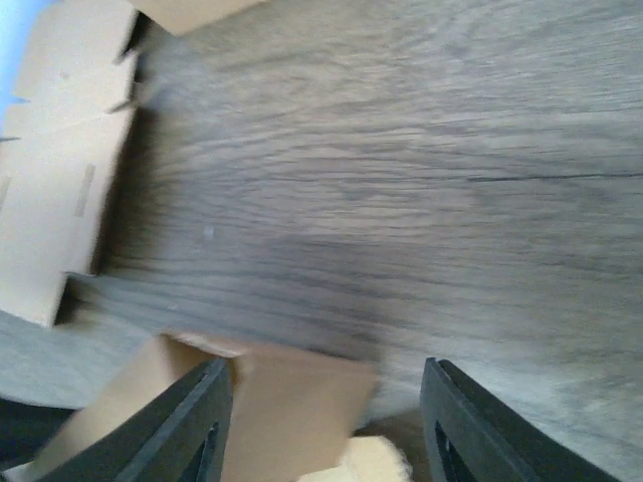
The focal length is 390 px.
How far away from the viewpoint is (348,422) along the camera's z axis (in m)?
0.188

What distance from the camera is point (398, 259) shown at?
208 mm

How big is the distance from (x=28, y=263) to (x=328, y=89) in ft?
1.403

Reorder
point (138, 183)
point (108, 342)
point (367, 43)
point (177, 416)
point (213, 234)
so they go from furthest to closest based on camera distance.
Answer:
1. point (138, 183)
2. point (108, 342)
3. point (213, 234)
4. point (367, 43)
5. point (177, 416)

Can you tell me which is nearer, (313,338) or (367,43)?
(313,338)

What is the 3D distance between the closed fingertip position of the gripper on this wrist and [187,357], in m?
0.081

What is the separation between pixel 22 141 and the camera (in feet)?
1.881

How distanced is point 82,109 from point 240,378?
48.6 centimetres

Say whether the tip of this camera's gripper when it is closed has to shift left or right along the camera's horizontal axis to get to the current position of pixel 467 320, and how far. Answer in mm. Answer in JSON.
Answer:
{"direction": "right", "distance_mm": 67}

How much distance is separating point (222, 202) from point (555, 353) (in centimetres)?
23.2

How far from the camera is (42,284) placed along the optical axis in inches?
16.89

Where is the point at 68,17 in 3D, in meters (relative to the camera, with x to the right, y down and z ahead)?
(-0.368, -0.328, 0.569)

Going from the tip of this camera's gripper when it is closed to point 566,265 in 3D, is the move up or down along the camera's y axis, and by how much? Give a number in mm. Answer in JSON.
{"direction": "up", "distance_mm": 24}

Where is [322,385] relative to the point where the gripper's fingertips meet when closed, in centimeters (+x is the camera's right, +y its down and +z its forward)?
(-0.1, 2.4, 6.4)

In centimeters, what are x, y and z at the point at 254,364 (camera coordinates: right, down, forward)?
(-2.1, 4.0, 12.7)

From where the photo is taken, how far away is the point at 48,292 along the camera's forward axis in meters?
0.415

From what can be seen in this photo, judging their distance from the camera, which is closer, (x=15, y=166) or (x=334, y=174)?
(x=334, y=174)

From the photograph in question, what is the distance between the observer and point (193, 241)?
30.6cm

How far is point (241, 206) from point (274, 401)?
17.2cm

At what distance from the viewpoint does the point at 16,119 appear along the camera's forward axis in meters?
0.595

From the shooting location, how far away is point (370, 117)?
23.9cm

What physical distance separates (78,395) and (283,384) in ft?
0.994

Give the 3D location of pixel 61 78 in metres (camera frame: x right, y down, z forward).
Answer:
(-0.353, -0.222, 0.531)

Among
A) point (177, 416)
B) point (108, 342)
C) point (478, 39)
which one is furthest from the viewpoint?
point (108, 342)

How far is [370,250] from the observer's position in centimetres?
21.8

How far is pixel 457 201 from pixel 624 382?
0.328 feet

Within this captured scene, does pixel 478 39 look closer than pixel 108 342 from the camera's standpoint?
Yes
